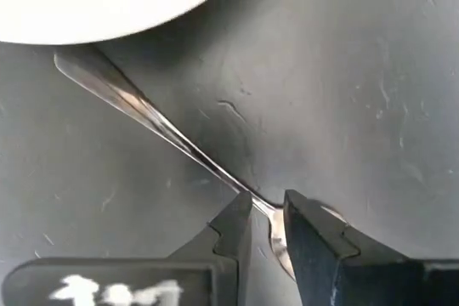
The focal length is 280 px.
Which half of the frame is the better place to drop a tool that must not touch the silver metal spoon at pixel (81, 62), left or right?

right

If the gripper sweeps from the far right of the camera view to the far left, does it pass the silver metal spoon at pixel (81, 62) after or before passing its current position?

after

